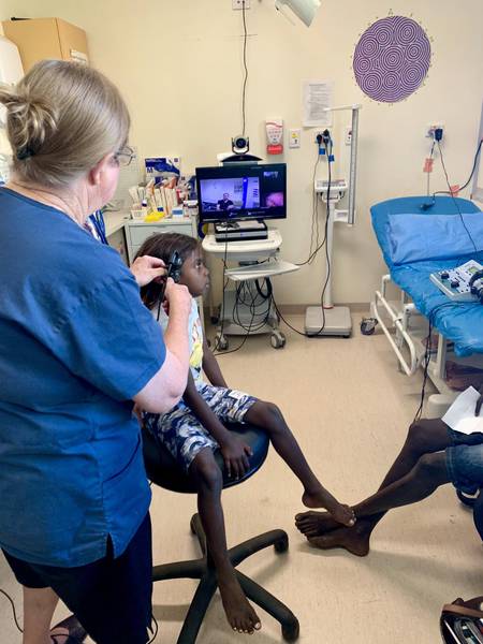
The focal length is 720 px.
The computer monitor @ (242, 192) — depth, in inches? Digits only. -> 171.2
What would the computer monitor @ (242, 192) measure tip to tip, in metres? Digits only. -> 0.530
